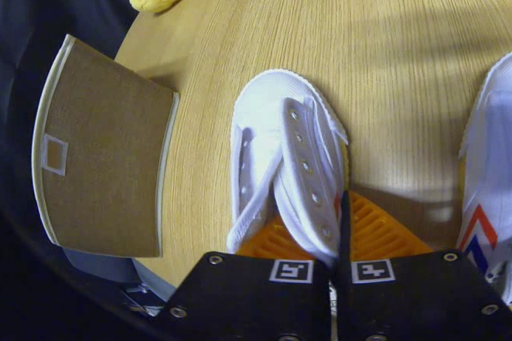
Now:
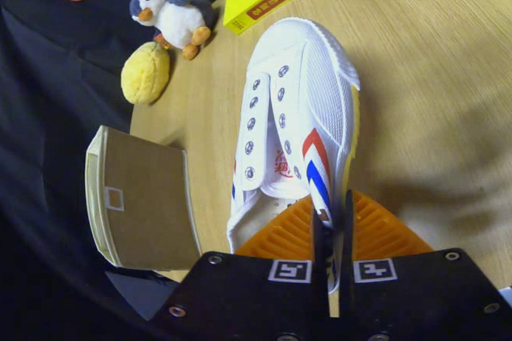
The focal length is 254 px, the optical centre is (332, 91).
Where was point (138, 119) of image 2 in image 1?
[137, 30]
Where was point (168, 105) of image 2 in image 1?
[177, 20]
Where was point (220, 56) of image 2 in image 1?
out of view
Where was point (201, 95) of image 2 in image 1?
[225, 17]
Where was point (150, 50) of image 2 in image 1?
out of view
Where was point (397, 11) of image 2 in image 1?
out of view
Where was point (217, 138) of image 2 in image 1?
[230, 81]
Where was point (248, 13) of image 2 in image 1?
out of view
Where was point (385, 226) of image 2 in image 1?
on the gripper
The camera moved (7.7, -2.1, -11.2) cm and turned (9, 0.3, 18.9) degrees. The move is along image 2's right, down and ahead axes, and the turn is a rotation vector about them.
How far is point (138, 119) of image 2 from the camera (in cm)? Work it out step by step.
Match in image 1: (137, 30)
Lens distortion: too large to triangulate
Estimated depth ≈ 57.7 cm
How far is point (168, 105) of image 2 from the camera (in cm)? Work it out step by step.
Match in image 1: (177, 20)
Lens distortion: too large to triangulate
Estimated depth ≈ 49.1 cm
